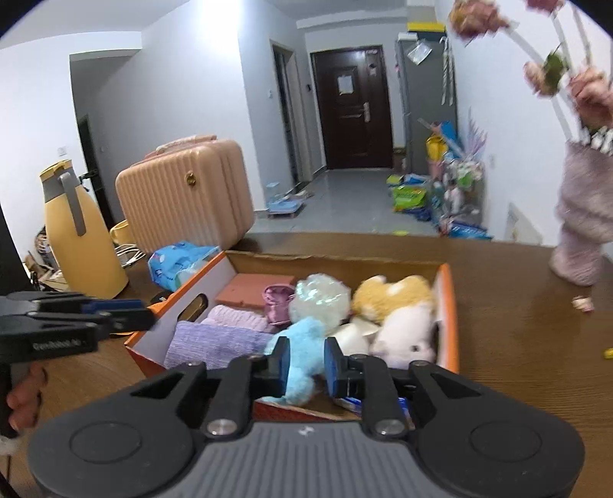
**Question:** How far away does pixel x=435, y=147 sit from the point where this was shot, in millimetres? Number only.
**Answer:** 2157

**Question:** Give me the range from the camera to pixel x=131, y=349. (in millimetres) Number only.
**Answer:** 267

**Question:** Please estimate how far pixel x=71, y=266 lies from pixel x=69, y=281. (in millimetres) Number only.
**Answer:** 49

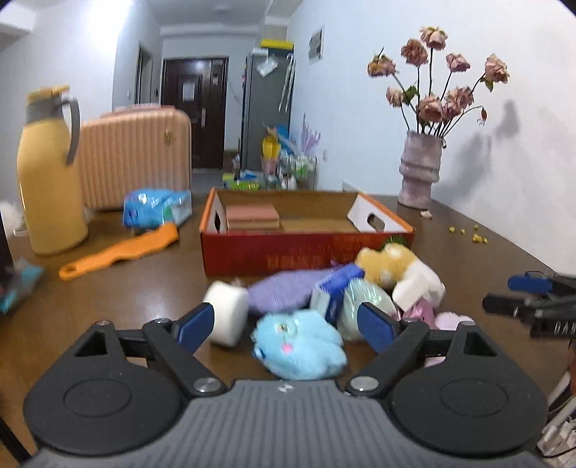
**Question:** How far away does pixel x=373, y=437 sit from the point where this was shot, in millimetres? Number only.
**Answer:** 41

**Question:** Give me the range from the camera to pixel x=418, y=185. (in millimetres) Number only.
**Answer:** 758

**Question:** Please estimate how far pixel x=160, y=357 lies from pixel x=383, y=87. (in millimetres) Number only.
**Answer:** 1546

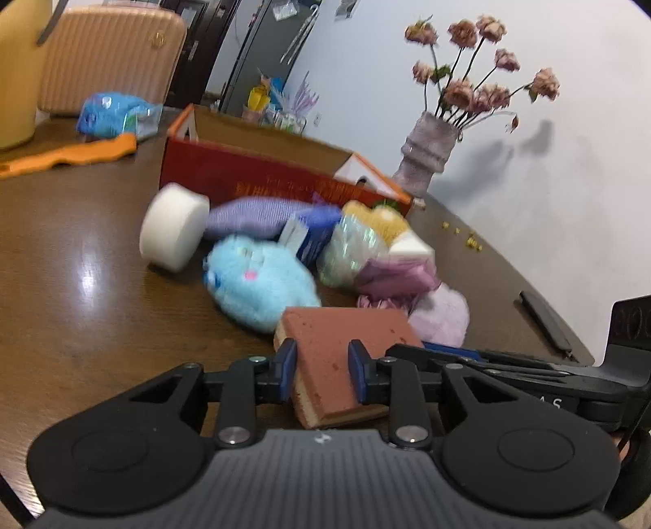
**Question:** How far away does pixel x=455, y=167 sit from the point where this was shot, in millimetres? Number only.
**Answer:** 932

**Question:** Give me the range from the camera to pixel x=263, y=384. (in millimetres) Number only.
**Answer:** 95

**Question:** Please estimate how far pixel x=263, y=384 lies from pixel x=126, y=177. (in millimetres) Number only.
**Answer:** 336

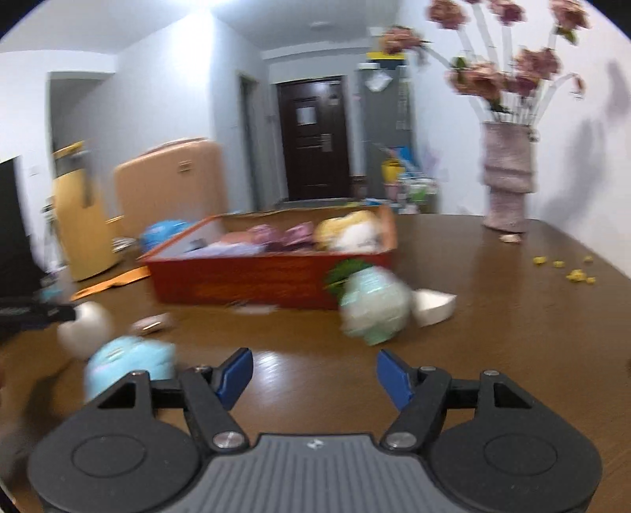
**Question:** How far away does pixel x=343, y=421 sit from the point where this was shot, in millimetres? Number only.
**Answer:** 196

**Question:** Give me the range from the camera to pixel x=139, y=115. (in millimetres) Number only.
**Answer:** 2447

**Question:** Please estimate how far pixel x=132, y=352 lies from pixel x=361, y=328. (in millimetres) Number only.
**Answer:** 216

